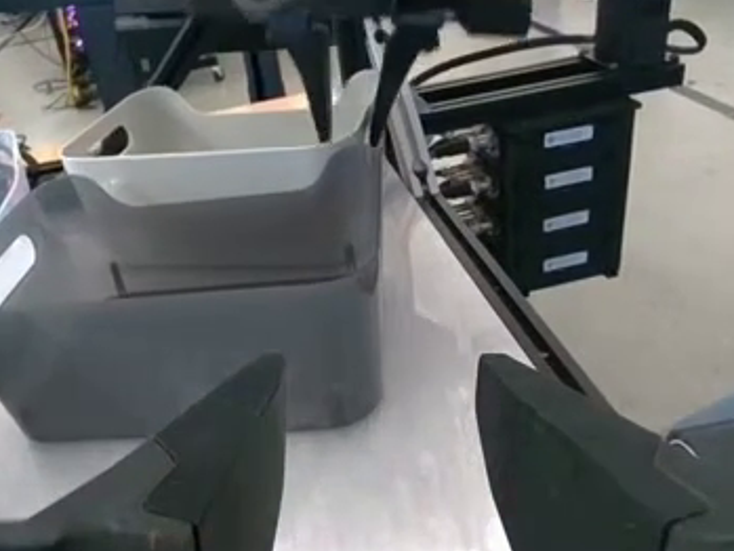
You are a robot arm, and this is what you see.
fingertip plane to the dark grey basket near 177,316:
15 centimeters
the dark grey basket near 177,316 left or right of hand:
Left
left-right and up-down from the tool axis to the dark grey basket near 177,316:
7 centimeters left, 6 centimeters down
